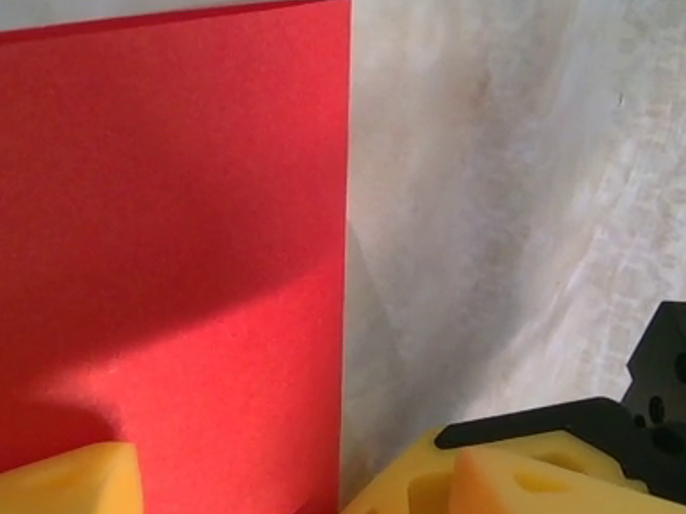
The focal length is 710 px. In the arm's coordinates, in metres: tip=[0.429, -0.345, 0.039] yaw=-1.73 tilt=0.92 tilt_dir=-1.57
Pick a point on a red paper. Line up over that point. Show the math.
Red paper: pixel (18, 247)
Where the gripper would land: (192, 424)
Offset right in the image ≈ -0.024 m
Offset up in the image ≈ 0.036 m
Image right, in the arm's axes = (cos(yaw), sin(yaw)) = (cos(-1.73), sin(-1.73)) = (-0.159, -0.987)
Image up, in the arm's axes = (-sin(yaw), cos(yaw)) = (0.987, -0.159)
Move = offset right · image right + offset up · image up = -0.024 · (-0.159, -0.987) + 0.036 · (0.987, -0.159) = (0.039, 0.018) m
New position = tip + move = (0.429, -0.345) + (0.039, 0.018) = (0.468, -0.327) m
Length of the move = √(0.039² + 0.018²) = 0.043 m
Lined up before moving (within 0.02 m)? 0.043 ≥ 0.02, so no
